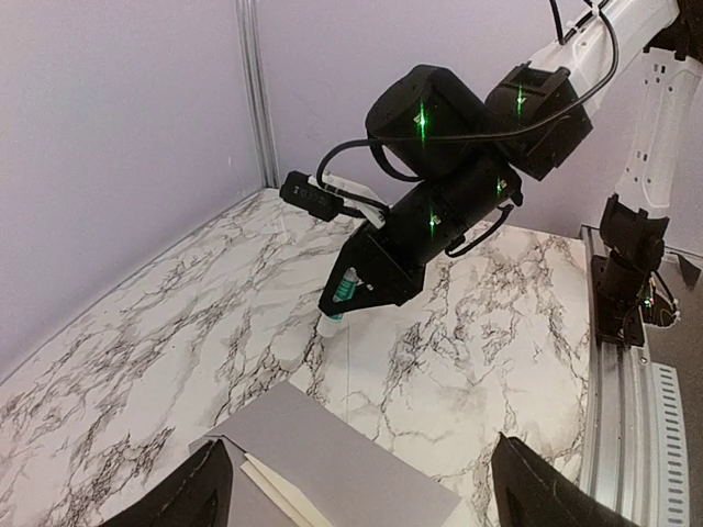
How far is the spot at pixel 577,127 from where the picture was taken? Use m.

0.226 meters.

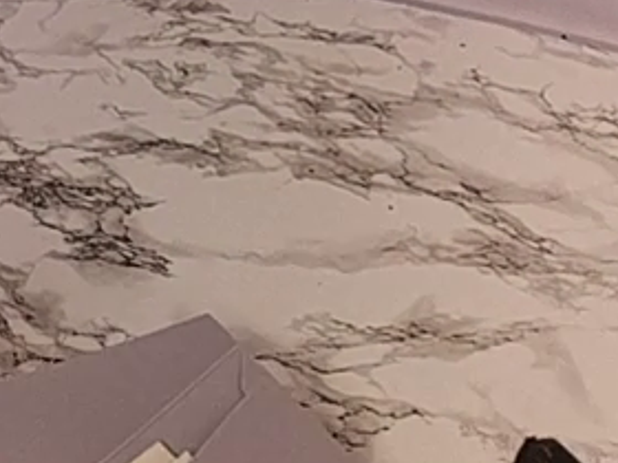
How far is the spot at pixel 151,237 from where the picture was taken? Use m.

0.417 meters.

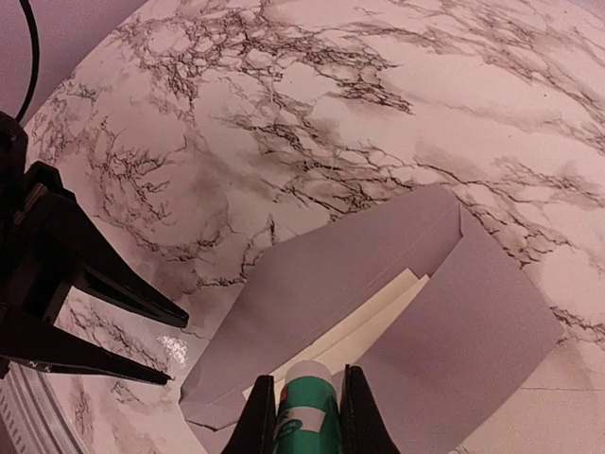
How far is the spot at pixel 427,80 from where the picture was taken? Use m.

0.238 meters.

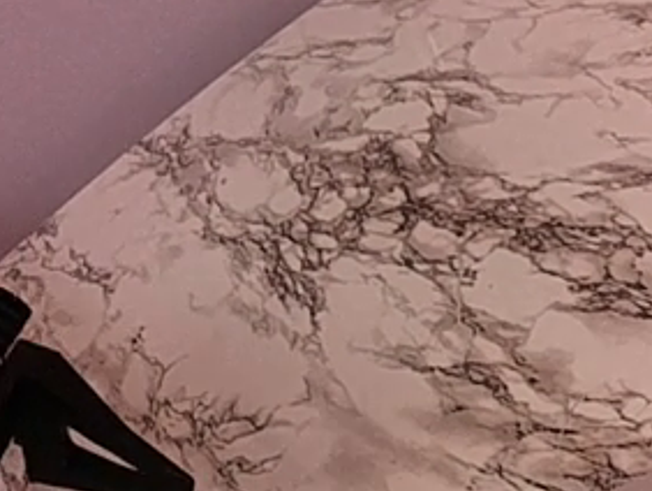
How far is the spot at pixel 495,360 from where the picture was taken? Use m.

0.369 meters.

